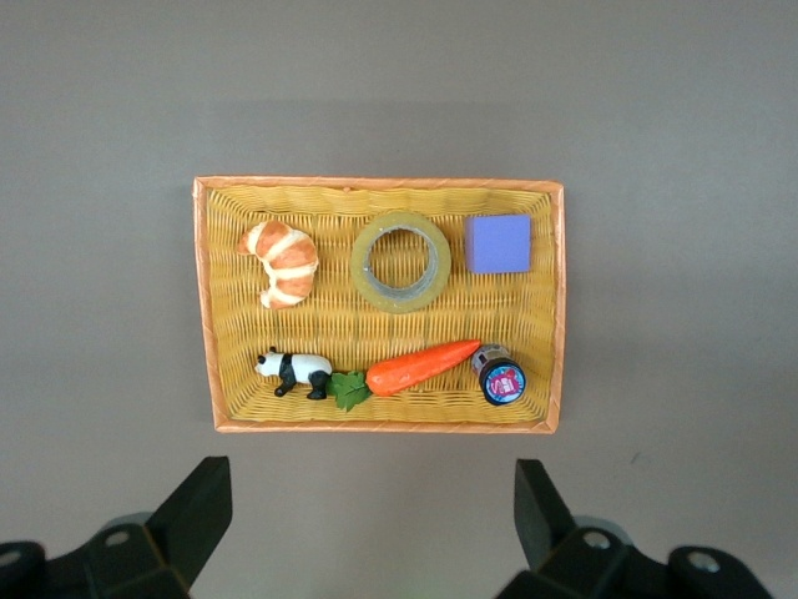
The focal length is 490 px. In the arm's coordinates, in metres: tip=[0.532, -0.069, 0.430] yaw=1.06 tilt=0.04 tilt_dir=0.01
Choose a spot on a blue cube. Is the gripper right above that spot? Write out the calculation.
Blue cube: pixel (496, 240)
Going straight down, the gripper lands at: (387, 313)
Gap right in the picture ≈ 0.118 m
Gap up in the picture ≈ 0.086 m
Picture right, in the arm's axes = (cos(yaw), sin(yaw)) = (cos(1.06), sin(1.06)) = (0.489, 0.872)
Picture up, in the arm's axes = (-sin(yaw), cos(yaw)) = (-0.872, 0.489)
Move = gap right × picture right + gap up × picture up = 0.118 × (0.489, 0.872) + 0.086 × (-0.872, 0.489) = (-0.017, 0.145) m
Target = tip + move = (0.532, -0.069) + (-0.017, 0.145) = (0.515, 0.076) m
Distance to move = √((-0.017)² + 0.145²) = 0.146 m
Lined up (within 0.02 m)? 0.146 ≥ 0.02, so no
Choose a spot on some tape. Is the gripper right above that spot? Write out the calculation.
Tape: pixel (397, 300)
Going straight down, the gripper lands at: (387, 313)
Gap right in the picture ≈ 0.011 m
Gap up in the picture ≈ 0.021 m
Picture right, in the arm's axes = (cos(yaw), sin(yaw)) = (cos(1.06), sin(1.06)) = (0.489, 0.872)
Picture up, in the arm's axes = (-sin(yaw), cos(yaw)) = (-0.872, 0.489)
Move = gap right × picture right + gap up × picture up = 0.011 × (0.489, 0.872) + 0.021 × (-0.872, 0.489) = (-0.013, 0.020) m
Target = tip + move = (0.532, -0.069) + (-0.013, 0.020) = (0.519, -0.049) m
Distance to move = √((-0.013)² + 0.020²) = 0.024 m
Lined up (within 0.02 m)? 0.024 ≥ 0.02, so no
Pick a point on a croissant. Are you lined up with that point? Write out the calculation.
Croissant: pixel (287, 252)
Going straight down, the gripper lands at: (387, 313)
Gap right in the picture ≈ -0.107 m
Gap up in the picture ≈ 0.076 m
Picture right, in the arm's axes = (cos(yaw), sin(yaw)) = (cos(1.06), sin(1.06)) = (0.489, 0.872)
Picture up, in the arm's axes = (-sin(yaw), cos(yaw)) = (-0.872, 0.489)
Move = gap right × picture right + gap up × picture up = -0.107 × (0.489, 0.872) + 0.076 × (-0.872, 0.489) = (-0.119, -0.056) m
Target = tip + move = (0.532, -0.069) + (-0.119, -0.056) = (0.413, -0.125) m
Distance to move = √((-0.119)² + (-0.056)²) = 0.132 m
Lined up (within 0.02 m)? 0.132 ≥ 0.02, so no
